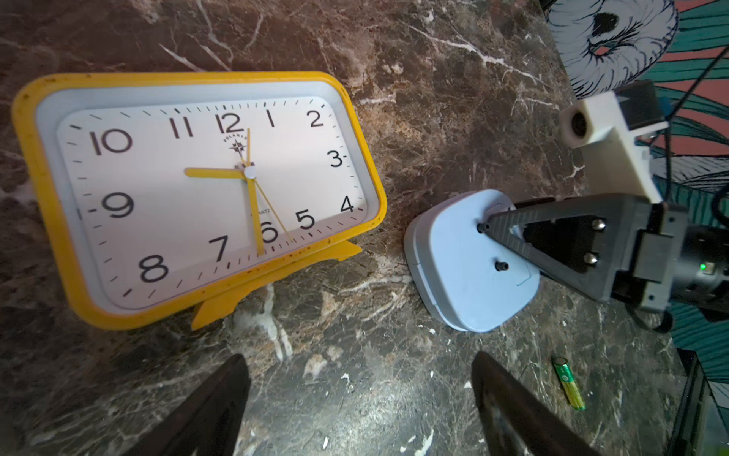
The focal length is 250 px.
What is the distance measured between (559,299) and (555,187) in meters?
0.153

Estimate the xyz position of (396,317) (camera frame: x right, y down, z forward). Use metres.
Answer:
(0.029, 0.069, 0.196)

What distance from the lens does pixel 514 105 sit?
14.37 inches

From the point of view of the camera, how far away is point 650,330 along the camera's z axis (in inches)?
15.63

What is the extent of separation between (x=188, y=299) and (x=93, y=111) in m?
0.089

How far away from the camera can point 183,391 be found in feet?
0.419

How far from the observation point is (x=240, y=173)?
0.438 ft

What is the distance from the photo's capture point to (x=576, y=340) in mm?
310

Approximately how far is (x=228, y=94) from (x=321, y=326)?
139 mm

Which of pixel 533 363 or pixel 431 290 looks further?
pixel 533 363

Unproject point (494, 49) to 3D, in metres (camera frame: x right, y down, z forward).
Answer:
(0.199, -0.234, 0.372)

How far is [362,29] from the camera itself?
24.6cm

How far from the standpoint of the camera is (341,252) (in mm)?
140

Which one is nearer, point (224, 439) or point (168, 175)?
point (224, 439)

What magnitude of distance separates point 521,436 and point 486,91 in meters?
0.362

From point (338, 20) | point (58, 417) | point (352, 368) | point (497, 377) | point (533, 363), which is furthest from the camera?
point (533, 363)

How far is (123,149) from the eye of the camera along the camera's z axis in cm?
11.3

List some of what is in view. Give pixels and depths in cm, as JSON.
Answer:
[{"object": "green battery", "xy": [568, 382], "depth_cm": 26.9}, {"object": "yellow clock", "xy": [196, 197], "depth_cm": 12.3}]
